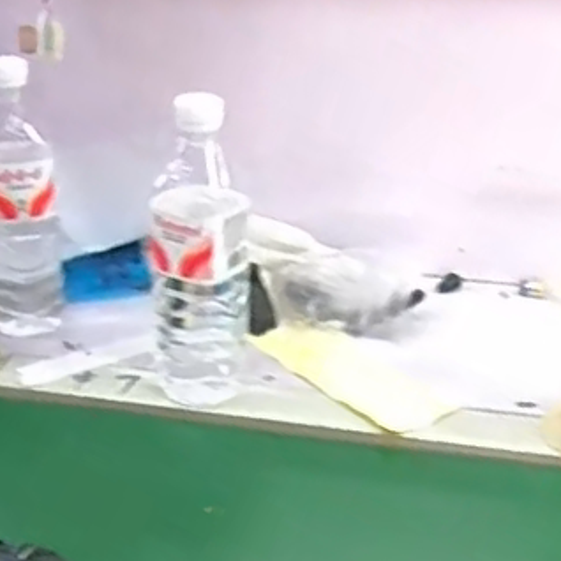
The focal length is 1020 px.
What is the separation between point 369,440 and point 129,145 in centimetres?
37.9

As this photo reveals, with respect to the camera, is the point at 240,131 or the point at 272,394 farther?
the point at 240,131

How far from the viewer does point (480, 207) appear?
3.335 ft

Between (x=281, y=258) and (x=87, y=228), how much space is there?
0.625ft

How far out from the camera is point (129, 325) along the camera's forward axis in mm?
873

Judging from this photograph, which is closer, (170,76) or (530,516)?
(530,516)

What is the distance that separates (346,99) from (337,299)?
0.210 m

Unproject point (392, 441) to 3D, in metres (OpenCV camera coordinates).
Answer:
(0.083, 0.119, 0.746)

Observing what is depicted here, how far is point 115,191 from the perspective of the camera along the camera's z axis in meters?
0.974

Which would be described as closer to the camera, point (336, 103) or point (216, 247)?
point (216, 247)

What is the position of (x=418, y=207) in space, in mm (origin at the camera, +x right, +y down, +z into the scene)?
(135, -71, 998)

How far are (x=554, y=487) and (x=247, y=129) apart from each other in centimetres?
43.4

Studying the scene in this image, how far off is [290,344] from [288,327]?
0.082 ft

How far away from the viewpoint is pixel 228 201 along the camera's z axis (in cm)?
72.1

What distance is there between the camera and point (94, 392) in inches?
30.90

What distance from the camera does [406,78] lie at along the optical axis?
95.0 cm

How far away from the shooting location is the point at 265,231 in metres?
0.993

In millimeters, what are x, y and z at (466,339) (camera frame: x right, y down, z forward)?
(157, 50, 857)

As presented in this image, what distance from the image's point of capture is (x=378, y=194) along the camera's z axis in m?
0.982

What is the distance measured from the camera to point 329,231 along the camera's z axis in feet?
3.259

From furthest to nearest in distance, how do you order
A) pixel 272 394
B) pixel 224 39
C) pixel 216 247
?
pixel 224 39 > pixel 272 394 > pixel 216 247

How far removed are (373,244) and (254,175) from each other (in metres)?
0.134

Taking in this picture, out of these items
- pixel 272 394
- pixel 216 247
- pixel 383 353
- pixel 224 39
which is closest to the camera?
pixel 216 247
